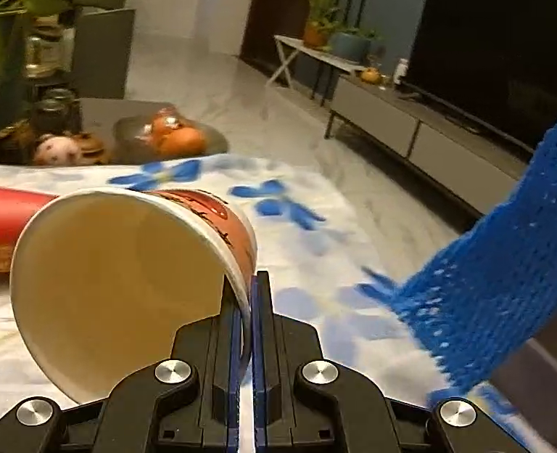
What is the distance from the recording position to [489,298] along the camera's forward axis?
0.713 feet

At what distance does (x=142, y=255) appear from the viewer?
144 mm

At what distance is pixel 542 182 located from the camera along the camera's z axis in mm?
187

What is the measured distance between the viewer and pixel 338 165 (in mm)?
2158

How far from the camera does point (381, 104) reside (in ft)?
6.768

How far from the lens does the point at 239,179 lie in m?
0.474

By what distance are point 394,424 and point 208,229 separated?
64mm

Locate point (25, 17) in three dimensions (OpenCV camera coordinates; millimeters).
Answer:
(-290, -235, 406)

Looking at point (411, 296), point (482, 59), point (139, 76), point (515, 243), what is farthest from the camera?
point (139, 76)

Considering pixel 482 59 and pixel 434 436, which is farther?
pixel 482 59

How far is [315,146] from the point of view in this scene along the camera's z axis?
2350 mm

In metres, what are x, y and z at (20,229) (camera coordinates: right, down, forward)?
(-0.169, 0.005, 0.257)

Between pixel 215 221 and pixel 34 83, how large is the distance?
2.772 feet

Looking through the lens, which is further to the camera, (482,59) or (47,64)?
(482,59)

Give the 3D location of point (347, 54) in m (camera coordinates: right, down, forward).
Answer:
(0.430, -1.022, 2.506)

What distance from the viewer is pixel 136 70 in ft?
9.750

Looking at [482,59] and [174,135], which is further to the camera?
[482,59]

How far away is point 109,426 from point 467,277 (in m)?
0.209

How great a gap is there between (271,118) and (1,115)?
221.7 cm

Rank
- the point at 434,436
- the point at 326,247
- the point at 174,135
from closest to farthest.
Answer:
the point at 434,436 → the point at 326,247 → the point at 174,135

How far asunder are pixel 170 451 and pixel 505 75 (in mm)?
2028

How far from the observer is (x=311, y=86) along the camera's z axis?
3166 mm

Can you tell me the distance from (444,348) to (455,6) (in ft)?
6.906
